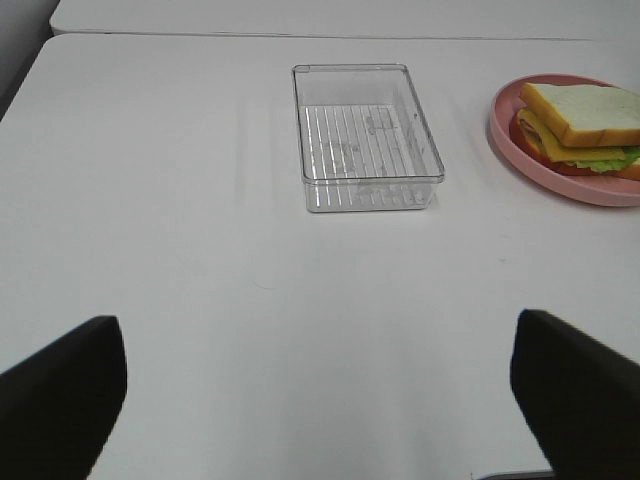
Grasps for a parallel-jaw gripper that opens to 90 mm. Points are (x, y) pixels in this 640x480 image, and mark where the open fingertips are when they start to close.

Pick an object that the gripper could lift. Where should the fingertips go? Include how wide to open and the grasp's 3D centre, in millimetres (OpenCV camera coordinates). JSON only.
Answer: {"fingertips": [[396, 141], [439, 141]], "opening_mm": 46, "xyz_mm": [106, -81, 524]}

